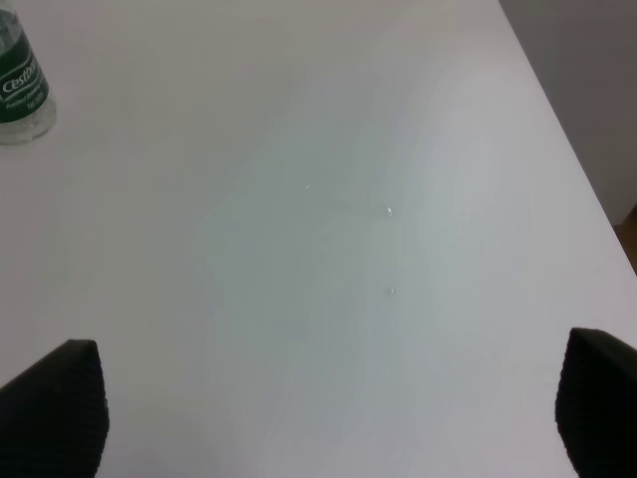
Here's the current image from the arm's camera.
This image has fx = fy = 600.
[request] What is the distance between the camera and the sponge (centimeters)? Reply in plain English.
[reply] No sponge in view, so I can't say.
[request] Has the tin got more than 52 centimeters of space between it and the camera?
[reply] I'd need a view that shows the tin, and this one doesn't.
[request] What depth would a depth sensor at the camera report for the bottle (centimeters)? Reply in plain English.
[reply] The camera's distance to the bottle comes out to 36.7 centimeters.
